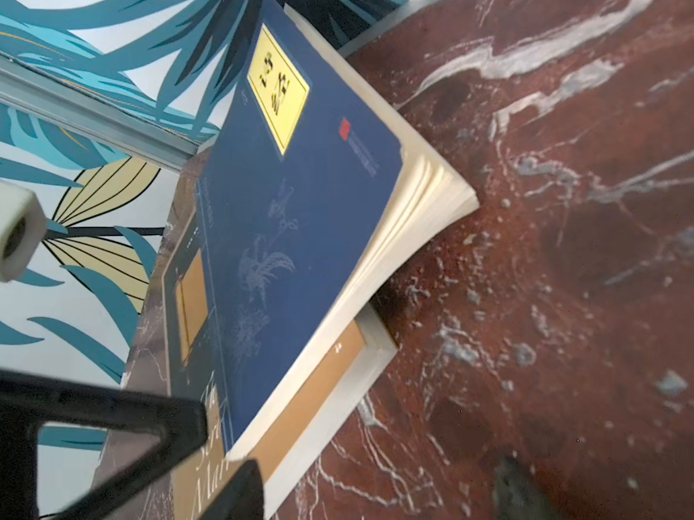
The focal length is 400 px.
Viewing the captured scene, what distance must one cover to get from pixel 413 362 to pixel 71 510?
10.7 centimetres

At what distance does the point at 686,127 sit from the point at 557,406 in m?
0.067

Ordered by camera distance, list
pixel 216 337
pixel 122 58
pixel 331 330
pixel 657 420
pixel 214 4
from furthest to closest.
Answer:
pixel 122 58, pixel 214 4, pixel 216 337, pixel 331 330, pixel 657 420

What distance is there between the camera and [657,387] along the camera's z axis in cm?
7.8

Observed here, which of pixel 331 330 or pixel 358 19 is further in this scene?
pixel 358 19

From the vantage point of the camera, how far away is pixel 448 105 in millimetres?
146

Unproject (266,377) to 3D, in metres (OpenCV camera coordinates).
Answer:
(-0.028, 0.039, 0.148)

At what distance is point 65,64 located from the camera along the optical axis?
14.72 inches

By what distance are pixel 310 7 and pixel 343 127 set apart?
147 millimetres

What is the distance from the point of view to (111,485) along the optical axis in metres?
0.131

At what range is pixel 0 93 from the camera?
0.392 metres

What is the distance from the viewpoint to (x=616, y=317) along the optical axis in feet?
0.285

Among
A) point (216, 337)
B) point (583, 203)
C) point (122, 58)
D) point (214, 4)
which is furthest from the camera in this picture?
point (122, 58)

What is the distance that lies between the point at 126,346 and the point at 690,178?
50.8cm

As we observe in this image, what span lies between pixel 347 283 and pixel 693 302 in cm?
8.3

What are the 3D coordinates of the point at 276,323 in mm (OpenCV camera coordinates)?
(-25, 22, 152)

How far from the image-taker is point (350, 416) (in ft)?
0.479

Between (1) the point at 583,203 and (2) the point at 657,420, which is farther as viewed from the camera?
(1) the point at 583,203

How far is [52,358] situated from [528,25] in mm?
490

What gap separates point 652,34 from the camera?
9.5 cm

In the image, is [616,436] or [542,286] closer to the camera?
[616,436]

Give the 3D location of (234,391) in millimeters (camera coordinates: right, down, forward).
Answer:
(-45, 49, 167)

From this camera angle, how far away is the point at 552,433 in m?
0.092
